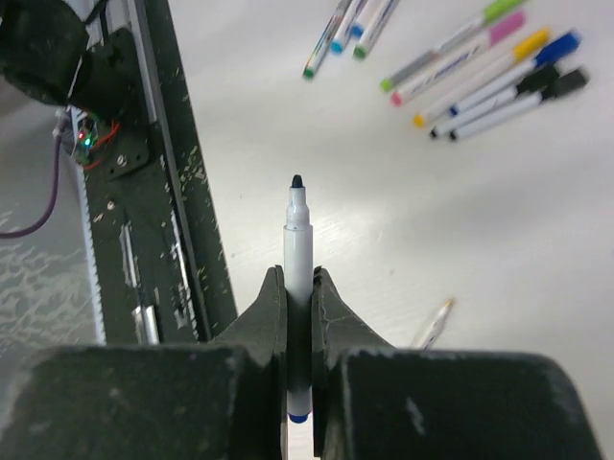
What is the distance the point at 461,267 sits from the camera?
0.968 ft

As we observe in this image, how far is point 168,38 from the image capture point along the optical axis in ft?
1.510

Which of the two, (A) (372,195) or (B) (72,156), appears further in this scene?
(B) (72,156)

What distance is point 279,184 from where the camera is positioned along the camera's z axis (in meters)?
0.365

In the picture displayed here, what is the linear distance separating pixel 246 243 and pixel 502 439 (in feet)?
1.129

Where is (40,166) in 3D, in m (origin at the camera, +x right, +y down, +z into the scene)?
(-0.351, -0.086, 0.489)

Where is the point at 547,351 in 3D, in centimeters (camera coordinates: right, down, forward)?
(17.3, 8.6, 26.6)

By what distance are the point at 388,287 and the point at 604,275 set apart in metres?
0.152

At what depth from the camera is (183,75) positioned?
0.441 m

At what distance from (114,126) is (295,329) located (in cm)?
43.7

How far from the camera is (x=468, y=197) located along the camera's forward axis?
0.302 meters

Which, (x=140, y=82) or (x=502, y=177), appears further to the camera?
(x=140, y=82)

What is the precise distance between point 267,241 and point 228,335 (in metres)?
0.277

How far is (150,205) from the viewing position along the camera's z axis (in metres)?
0.412

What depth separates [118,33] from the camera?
46.8cm

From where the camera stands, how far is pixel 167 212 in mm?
404

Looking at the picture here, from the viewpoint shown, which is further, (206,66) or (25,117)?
(25,117)

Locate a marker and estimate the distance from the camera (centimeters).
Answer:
(297, 235), 10.8 centimeters
